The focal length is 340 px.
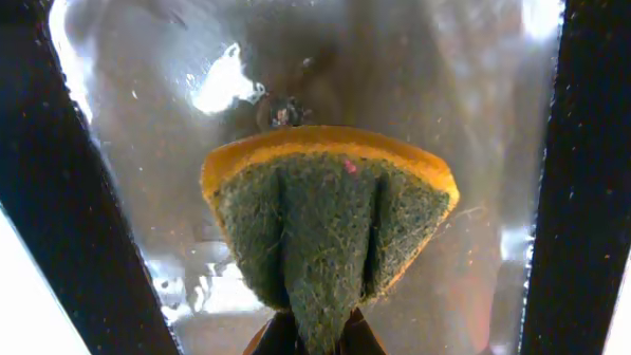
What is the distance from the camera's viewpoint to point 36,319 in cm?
15.6

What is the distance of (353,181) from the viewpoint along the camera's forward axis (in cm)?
6.8

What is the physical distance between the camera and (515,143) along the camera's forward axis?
0.133 m

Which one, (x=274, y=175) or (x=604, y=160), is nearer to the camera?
(x=274, y=175)

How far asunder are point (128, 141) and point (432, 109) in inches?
4.46

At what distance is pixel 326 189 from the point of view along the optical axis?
6.8cm

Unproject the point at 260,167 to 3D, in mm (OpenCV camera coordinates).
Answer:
(-11, -2, 69)

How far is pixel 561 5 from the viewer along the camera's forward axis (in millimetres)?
112

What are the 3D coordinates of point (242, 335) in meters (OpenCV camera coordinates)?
(-0.035, 0.077, 0.166)

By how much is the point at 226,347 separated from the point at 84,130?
0.117m

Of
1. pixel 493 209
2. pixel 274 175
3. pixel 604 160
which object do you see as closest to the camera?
pixel 274 175

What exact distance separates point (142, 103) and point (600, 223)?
0.554ft

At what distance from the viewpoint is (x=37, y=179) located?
0.350 feet

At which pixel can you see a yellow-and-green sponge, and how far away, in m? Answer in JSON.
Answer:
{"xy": [326, 218], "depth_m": 0.069}

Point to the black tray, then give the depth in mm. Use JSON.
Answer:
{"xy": [172, 115], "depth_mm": 123}

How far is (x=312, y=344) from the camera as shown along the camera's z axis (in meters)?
0.067

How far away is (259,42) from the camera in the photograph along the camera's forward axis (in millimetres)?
116

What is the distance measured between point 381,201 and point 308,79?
0.066 metres

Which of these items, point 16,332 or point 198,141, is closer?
point 198,141
